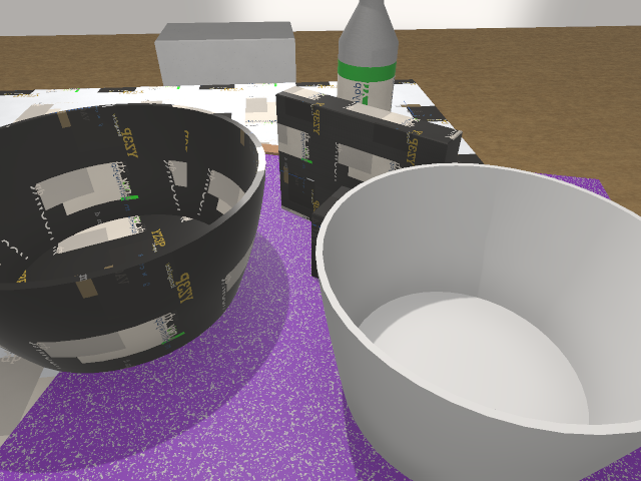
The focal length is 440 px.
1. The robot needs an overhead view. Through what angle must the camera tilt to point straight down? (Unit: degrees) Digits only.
52
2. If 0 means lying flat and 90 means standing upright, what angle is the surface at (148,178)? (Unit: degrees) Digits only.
73
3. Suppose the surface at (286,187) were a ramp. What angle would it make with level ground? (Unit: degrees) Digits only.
90
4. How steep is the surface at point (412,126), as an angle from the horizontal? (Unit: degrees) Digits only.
1
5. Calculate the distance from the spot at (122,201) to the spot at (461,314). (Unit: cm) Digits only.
32.3
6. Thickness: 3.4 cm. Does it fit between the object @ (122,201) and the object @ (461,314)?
yes
